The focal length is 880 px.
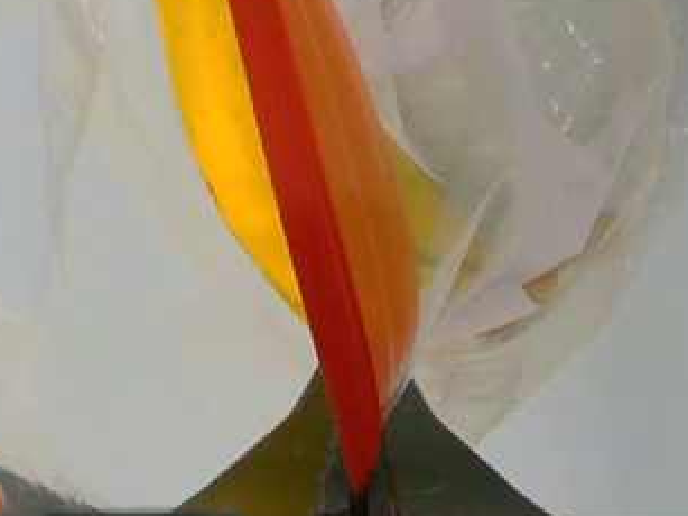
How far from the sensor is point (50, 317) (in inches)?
17.38

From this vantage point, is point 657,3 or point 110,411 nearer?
point 657,3

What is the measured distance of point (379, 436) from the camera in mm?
102

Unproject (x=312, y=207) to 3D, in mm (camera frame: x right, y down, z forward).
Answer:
(-4, -6, 102)

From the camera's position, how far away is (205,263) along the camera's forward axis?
0.381m

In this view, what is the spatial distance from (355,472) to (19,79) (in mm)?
350

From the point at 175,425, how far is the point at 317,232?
13.25 inches

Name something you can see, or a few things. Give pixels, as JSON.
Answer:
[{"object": "yellow banana", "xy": [222, 120]}]

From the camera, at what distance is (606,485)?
0.320m

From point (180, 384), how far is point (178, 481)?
0.050 m

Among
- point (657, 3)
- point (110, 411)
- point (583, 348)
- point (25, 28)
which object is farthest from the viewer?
point (110, 411)

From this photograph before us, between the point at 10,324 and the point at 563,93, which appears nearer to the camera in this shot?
the point at 563,93

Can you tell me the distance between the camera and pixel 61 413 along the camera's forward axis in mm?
457

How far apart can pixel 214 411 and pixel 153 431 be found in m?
0.042

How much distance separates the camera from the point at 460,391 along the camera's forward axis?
0.331m

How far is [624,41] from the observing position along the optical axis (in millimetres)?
269

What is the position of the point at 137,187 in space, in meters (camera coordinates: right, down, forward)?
(-0.089, -0.031, 0.383)

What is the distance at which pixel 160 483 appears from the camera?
0.433m
